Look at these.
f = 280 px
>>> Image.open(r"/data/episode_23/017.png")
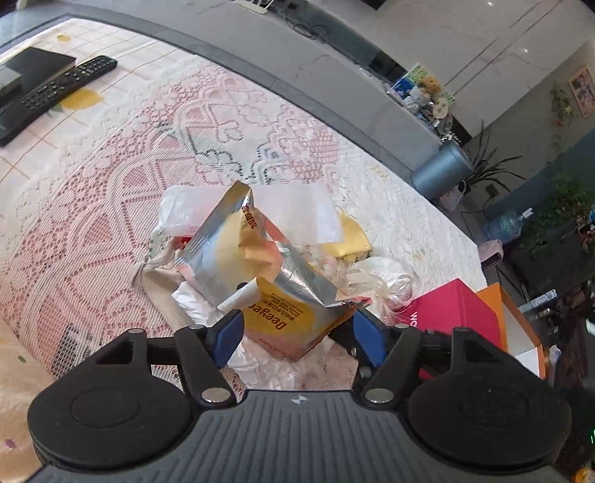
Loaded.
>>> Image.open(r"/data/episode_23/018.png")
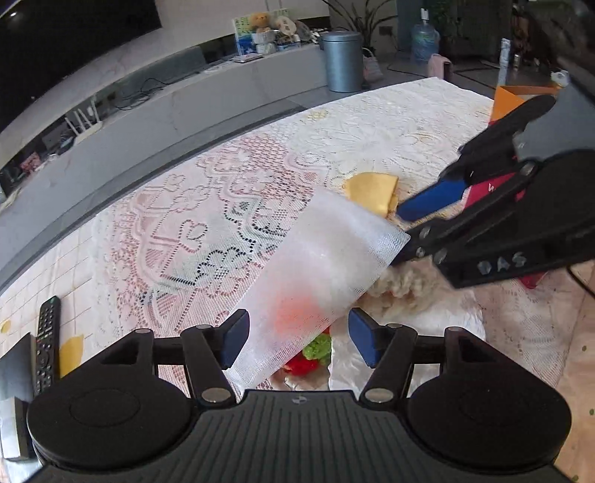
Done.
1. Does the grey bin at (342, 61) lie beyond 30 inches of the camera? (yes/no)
yes
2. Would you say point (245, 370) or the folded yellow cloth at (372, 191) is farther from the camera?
the folded yellow cloth at (372, 191)
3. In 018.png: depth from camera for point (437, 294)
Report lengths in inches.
approximately 7.1 inches
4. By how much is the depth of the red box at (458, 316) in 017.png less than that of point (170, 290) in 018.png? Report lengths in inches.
1.7 inches
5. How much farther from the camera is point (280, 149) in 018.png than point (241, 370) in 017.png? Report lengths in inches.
8.8 inches
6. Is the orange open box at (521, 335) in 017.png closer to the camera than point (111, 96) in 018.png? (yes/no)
yes
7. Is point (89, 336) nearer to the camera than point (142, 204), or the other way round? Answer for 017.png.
point (89, 336)
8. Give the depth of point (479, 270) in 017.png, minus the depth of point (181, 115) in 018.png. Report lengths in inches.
-27.8 inches
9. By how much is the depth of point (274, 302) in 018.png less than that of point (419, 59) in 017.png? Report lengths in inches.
46.6 inches
